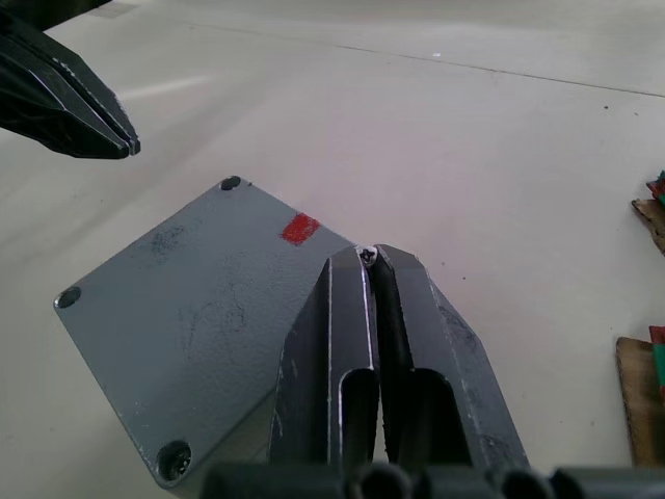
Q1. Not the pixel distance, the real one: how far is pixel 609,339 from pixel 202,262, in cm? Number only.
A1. 13.1

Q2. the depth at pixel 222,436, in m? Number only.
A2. 0.084

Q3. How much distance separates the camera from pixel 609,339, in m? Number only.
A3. 0.130

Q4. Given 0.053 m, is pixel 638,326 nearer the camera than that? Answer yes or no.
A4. No

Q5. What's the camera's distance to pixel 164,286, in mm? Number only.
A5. 118

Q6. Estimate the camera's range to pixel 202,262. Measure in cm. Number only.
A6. 12.3

